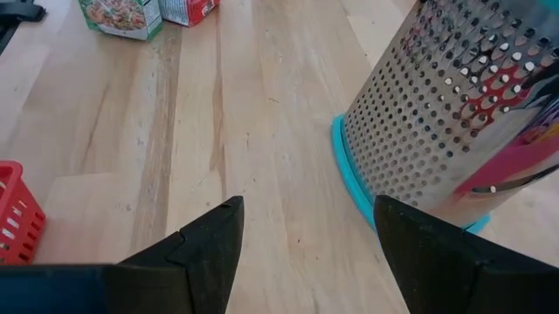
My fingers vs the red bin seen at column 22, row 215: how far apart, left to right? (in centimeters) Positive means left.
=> +17.6
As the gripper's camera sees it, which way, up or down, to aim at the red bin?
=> down
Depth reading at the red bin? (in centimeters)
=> 17.9
